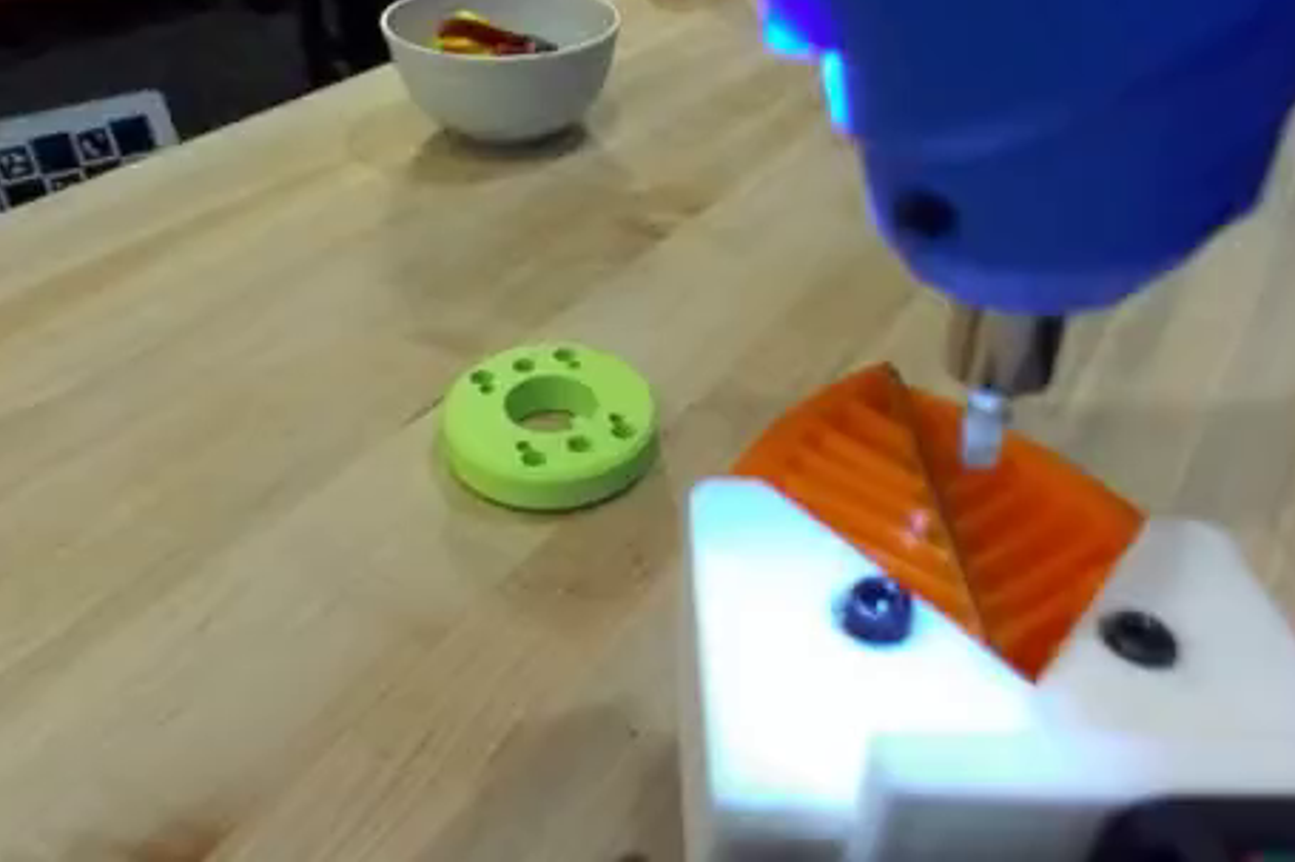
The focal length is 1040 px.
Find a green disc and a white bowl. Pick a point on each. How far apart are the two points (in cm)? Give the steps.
Green disc: at (550, 405), depth ≈ 44.7 cm
White bowl: at (499, 98), depth ≈ 62.1 cm
Offset in the image plane ≈ 18.2 cm
Depth offset = 62.1 - 44.7 = 17.4 cm
Distance = √(offset in the image plane² + depth offset²) = √(18.2² + 17.4²) = 25.2 cm
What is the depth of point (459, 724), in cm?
32.9
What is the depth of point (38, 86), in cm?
302.0
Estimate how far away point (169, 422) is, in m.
0.445
